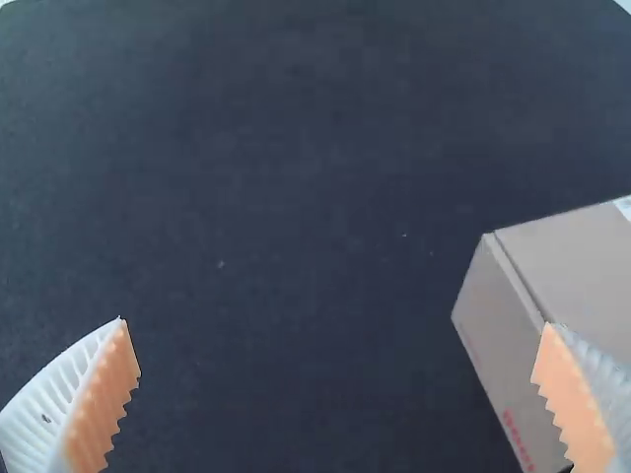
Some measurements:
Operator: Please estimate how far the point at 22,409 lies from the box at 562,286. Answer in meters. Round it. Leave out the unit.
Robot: 0.25
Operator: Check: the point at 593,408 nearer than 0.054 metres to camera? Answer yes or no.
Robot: no
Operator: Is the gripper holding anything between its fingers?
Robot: No, the gripper's fingers are wide open with nothing held between them.
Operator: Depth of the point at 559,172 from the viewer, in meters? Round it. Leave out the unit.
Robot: 0.44
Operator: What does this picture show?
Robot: A mostly bare dark surface is seen from above, with part of a greyish-brown box at the right and two ridged, orange-and-white gripper fingers at the lower corners.
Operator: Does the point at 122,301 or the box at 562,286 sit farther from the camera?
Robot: point at 122,301
